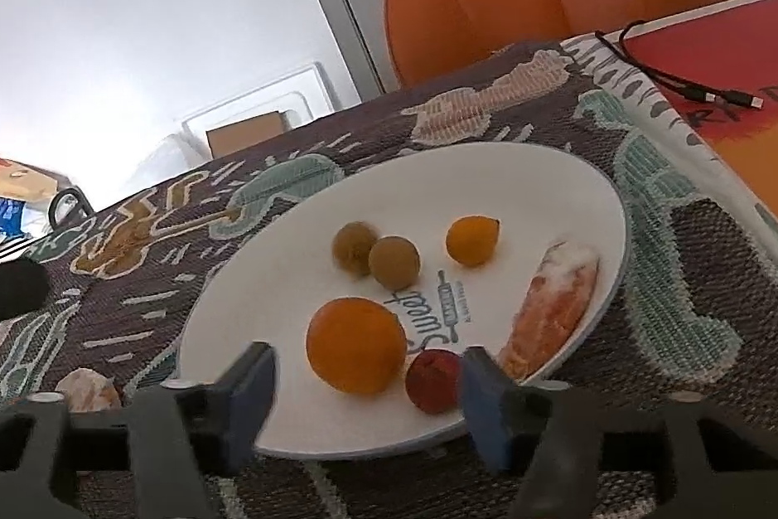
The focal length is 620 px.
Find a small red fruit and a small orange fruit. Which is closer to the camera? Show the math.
Small red fruit: pixel (432, 382), depth ~ 22.0 cm
Small orange fruit: pixel (471, 241), depth ~ 29.3 cm
Depths: 22.0 < 29.3
Closer to the camera: small red fruit
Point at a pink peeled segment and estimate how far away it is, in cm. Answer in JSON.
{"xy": [552, 312], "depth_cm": 21.1}
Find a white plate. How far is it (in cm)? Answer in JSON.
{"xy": [553, 176], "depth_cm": 28.8}
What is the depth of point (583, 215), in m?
0.257
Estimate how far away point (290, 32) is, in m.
1.748
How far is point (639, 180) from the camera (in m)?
0.294
